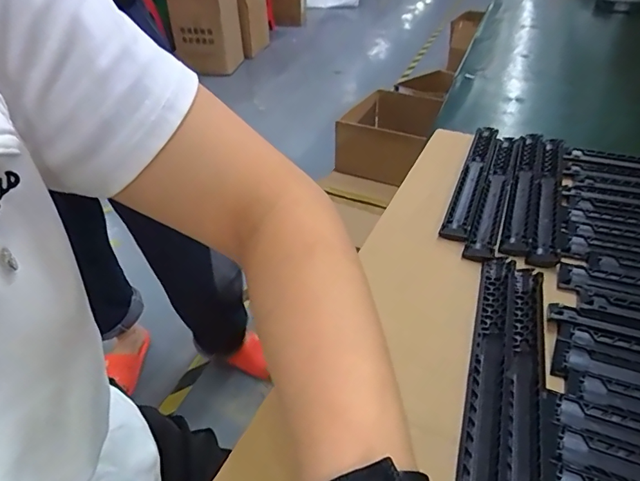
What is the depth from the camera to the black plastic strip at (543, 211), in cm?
45.3
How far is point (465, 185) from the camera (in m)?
0.486
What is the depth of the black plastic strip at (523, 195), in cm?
47.0
